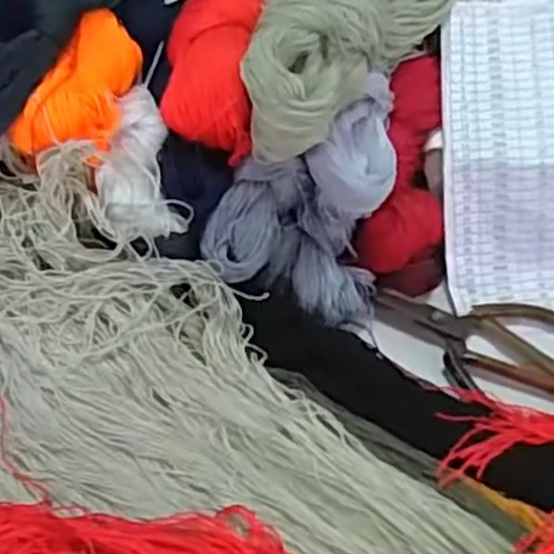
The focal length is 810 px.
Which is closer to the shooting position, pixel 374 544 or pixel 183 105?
pixel 374 544

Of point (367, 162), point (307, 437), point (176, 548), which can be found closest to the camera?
point (176, 548)

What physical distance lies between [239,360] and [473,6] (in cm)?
32.7

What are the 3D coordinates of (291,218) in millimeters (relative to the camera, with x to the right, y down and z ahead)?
(9, -40, 560)

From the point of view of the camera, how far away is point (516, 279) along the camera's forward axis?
60.3 centimetres

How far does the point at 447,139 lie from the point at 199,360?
25.0 centimetres

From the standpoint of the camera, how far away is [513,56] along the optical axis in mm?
601

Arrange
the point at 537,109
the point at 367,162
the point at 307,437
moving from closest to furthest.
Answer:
the point at 307,437, the point at 367,162, the point at 537,109

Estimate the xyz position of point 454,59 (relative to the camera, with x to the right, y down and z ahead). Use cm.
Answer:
(12.8, -15.8, 60.5)

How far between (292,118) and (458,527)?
237 mm

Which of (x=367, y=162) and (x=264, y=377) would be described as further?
(x=367, y=162)

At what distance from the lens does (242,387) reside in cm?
46.9

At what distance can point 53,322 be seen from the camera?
45.4 centimetres

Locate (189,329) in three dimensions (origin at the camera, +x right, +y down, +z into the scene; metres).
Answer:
(-0.052, 0.032, 0.480)

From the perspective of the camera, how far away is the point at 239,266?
50.5 centimetres

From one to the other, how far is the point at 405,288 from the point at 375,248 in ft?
0.13

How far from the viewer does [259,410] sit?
0.46 m

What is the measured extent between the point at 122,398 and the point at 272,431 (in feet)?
0.28

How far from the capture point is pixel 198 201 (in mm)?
499

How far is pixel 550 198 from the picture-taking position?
58.2cm

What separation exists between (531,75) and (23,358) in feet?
1.32

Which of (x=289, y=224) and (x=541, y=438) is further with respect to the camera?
(x=289, y=224)

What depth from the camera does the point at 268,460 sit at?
0.44 metres
